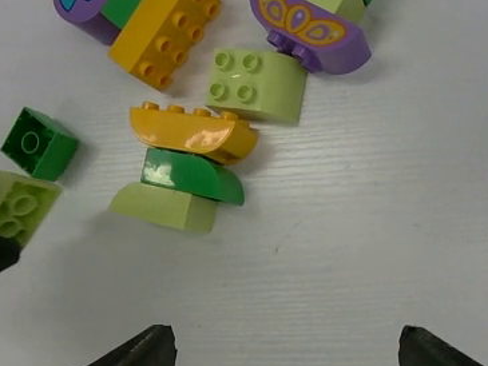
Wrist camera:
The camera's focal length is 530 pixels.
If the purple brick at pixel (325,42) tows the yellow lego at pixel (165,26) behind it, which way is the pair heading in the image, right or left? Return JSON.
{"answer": "right"}
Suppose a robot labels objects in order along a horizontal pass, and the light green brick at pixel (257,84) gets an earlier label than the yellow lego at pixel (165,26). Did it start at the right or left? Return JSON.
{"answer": "right"}
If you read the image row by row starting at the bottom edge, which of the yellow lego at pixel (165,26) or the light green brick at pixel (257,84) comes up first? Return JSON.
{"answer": "the light green brick"}
